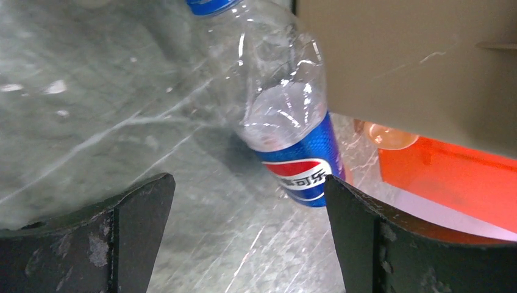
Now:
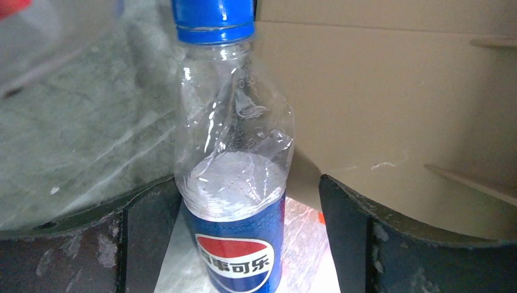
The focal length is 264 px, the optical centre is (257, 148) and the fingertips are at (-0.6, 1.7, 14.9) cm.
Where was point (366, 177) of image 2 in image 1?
[415, 73]
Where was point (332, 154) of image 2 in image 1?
[377, 59]
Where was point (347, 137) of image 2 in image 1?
[392, 40]
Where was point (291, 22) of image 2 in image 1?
out of view
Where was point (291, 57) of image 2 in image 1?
out of view
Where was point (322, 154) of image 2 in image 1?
[366, 63]
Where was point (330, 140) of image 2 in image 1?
[375, 47]
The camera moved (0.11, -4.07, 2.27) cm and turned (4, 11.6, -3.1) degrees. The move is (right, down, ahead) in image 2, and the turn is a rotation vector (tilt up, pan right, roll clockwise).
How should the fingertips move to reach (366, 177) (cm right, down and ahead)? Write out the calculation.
Match in image 1: (415, 73)
Lens distortion: small
Corrected for the turn = (415, 73) rotated by (-4, -11.6, 3.1) degrees = (351, 105)
Shift in y = 105 - 177 = -72 px
Pixels from centre = 105 - 148 = -43 px
Depth = (focal length × move down - pixels from centre × move ahead) / shift = (264 × (-4.07) - (-43) × 2.27) / (-72) = (-1074.48 - (-97.61)) / (-72) = -976.87 / (-72) = 13.6 cm
Right of the camera = (x - centre x) × depth / focal length = (366 - 257) × 13.6 / 264 = 5.6 cm
Down from the camera = (y - centre y) × depth / focal length = (177 - 148) × 13.6 / 264 = 1.5 cm
Offset = (right, down, depth) - fingertips = (5.6, 1.5, 13.6) - (-0.6, 1.7, 14.9) = (6.2, -0.2, -1.3) cm
Between the fingers? no
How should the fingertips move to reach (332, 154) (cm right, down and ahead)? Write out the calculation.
Match in image 1: (377, 59)
Lens distortion: small
Corrected for the turn = (377, 59) rotated by (-4, -11.6, 3.1) degrees = (319, 89)
Shift in y = 89 - 154 = -65 px
Pixels from centre = 89 - 148 = -59 px
Depth = (focal length × move down - pixels from centre × move ahead) / shift = (264 × (-4.07) - (-59) × 2.27) / (-65) = (-1074.48 - (-133.93)) / (-65) = -940.55 / (-65) = 14.5 cm
Right of the camera = (x - centre x) × depth / focal length = (332 - 257) × 14.5 / 264 = 4.1 cm
Down from the camera = (y - centre y) × depth / focal length = (154 - 148) × 14.5 / 264 = 0.3 cm
Offset = (right, down, depth) - fingertips = (4.1, 0.3, 14.5) - (-0.6, 1.7, 14.9) = (4.7, -1.4, -0.4) cm
Between the fingers? maybe
